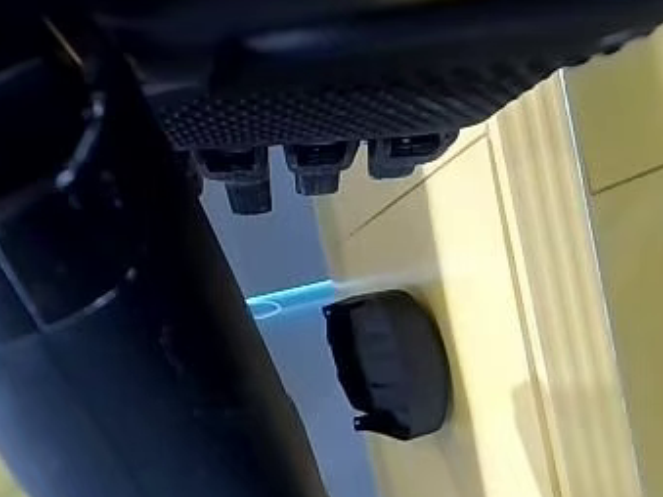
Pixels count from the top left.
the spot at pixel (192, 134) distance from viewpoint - 0.08 metres
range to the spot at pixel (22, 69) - 0.05 metres
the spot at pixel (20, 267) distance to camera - 0.05 metres
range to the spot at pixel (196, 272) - 0.07 metres
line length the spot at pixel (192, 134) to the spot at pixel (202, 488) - 0.05 metres
